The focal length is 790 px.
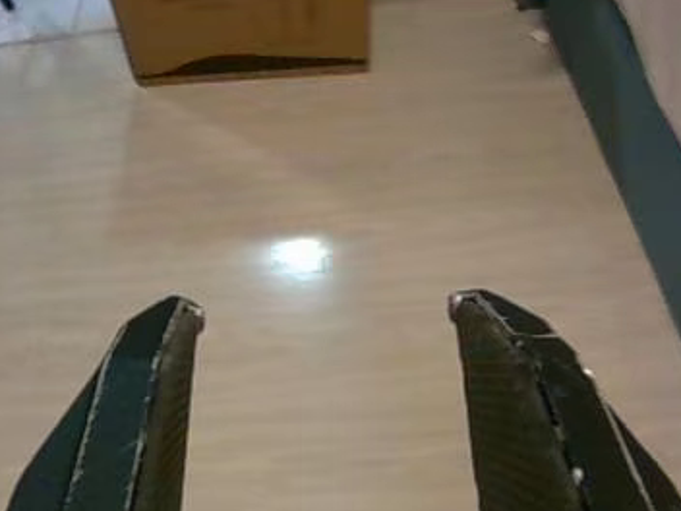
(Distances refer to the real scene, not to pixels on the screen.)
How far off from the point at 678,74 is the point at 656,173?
15.7cm

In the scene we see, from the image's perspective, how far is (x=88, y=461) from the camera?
0.245ft

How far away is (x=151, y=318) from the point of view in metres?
0.097

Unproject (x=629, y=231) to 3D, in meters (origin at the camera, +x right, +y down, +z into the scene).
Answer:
(0.397, -0.033, 1.138)

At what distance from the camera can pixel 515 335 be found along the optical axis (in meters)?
0.091

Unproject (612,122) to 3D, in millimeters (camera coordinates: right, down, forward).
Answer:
(389, -190, 1181)

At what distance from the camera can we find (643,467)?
0.255ft

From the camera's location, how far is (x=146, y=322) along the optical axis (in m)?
0.096

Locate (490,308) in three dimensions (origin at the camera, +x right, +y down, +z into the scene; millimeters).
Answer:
(18, 7, 100)

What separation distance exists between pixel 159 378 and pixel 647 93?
3.507 feet

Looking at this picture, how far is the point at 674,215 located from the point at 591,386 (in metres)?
1.003

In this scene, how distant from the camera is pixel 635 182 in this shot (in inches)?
44.15

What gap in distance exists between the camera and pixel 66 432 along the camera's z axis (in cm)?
7.8

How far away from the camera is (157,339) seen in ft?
0.297

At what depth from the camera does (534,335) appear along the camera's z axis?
0.091 meters

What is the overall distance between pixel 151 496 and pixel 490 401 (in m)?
0.042
